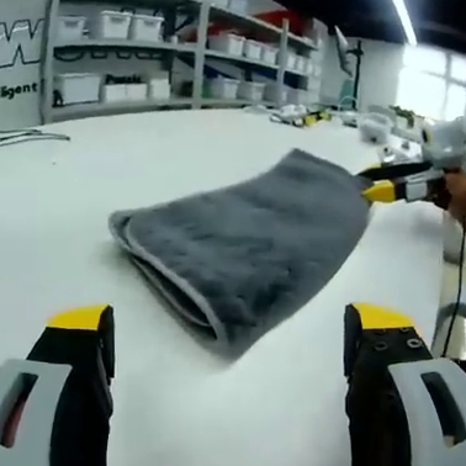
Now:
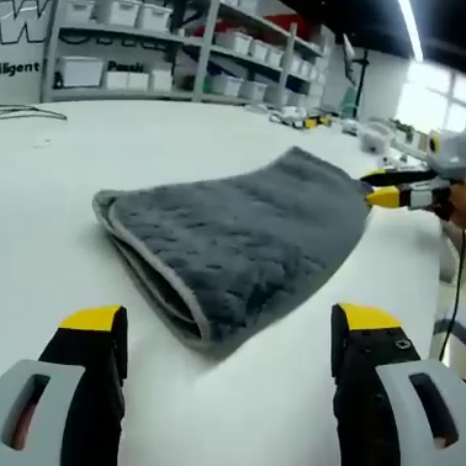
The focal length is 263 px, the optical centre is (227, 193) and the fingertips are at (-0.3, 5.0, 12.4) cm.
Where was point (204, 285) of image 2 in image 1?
[215, 292]
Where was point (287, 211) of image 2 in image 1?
[289, 215]
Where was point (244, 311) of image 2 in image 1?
[251, 312]
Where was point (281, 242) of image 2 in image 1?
[285, 245]
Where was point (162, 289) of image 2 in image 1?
[178, 298]
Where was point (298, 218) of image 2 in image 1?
[300, 221]
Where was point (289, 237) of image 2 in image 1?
[291, 240]
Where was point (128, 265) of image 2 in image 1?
[147, 280]
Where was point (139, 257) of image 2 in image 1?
[156, 271]
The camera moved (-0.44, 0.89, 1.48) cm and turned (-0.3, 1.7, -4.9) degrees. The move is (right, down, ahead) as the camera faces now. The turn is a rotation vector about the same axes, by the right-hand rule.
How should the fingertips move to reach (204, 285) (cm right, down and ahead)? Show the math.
Match in image 1: (215, 292)
Lens distortion: small
Corrected for the turn = (215, 292) rotated by (0.3, -1.7, 4.9) degrees = (199, 289)
Shift in x = 199 - 204 = -5 px, too small to triangulate
Estimated depth ≈ 13.7 cm
Right of the camera ≈ -1.3 cm
Down from the camera ≈ 5.0 cm
From the fingertips = (right, down, depth) - fingertips = (-1.3, 5.0, 13.7) - (-0.3, 5.0, 12.4) = (-1.0, 0.0, 1.3) cm
If I closed now, would that point be between the fingertips? maybe
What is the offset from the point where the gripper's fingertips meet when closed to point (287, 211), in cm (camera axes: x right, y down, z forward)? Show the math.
Match in image 1: (289, 215)
Lens distortion: small
Corrected for the turn = (289, 215) rotated by (0.3, -1.7, 4.9) degrees = (279, 218)
Shift in x = 279 - 287 = -8 px, too small to triangulate
Estimated depth ≈ 26.0 cm
Right of the camera ≈ 6.1 cm
Down from the camera ≈ 1.8 cm
From the fingertips = (right, down, depth) - fingertips = (6.1, 1.8, 26.0) - (-0.3, 5.0, 12.4) = (6.4, -3.2, 13.6) cm
If I closed now, would that point be between the fingertips? no
